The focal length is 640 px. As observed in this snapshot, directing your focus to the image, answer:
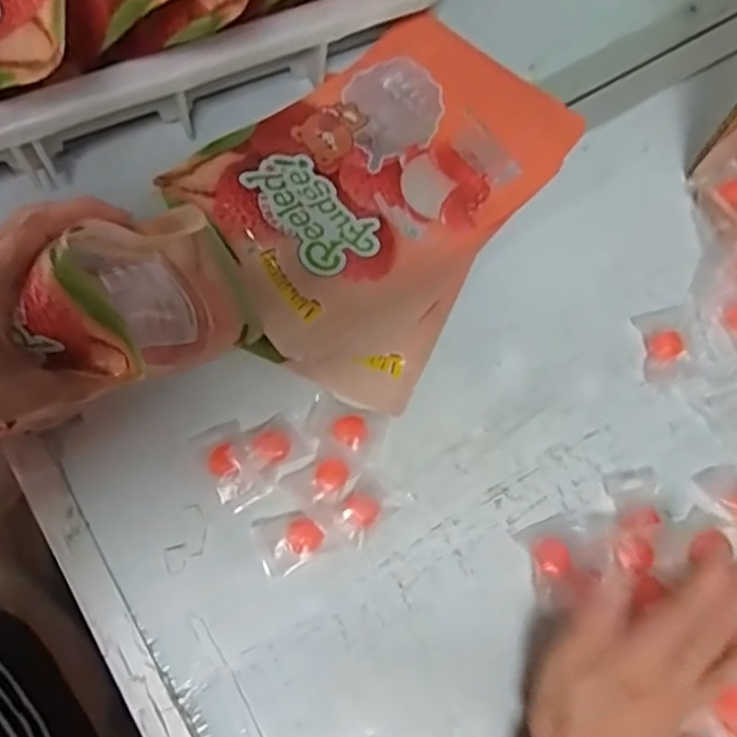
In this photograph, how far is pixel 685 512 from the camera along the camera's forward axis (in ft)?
1.310

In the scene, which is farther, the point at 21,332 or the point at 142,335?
the point at 142,335

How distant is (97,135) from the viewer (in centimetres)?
47.2

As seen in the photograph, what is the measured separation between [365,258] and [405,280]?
0.100ft

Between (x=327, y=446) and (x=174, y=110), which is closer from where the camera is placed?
(x=327, y=446)

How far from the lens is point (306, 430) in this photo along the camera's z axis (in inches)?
15.91

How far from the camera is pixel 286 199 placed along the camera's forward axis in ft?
1.445

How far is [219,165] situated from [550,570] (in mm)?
337

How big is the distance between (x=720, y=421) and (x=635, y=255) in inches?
4.94

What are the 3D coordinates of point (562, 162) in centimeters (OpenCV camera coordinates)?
(13.1, -13.7, 46.3)

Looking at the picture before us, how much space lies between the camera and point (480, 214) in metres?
0.452

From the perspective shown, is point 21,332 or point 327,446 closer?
point 21,332

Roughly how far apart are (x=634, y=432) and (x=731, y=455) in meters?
0.064

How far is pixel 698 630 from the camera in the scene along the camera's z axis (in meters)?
0.320

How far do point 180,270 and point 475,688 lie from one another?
0.285 metres

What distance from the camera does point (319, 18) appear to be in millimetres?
439

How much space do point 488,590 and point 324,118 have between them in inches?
13.44

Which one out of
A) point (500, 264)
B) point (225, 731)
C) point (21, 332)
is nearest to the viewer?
point (21, 332)

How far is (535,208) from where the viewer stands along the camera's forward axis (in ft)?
1.519

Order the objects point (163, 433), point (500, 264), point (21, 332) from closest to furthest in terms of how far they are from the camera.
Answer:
point (21, 332), point (163, 433), point (500, 264)

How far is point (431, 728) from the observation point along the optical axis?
34.8 cm

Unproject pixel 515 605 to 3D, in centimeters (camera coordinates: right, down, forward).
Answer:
(8.8, 14.4, 37.4)

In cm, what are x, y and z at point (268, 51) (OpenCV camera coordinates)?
(-6.5, -19.9, 43.3)
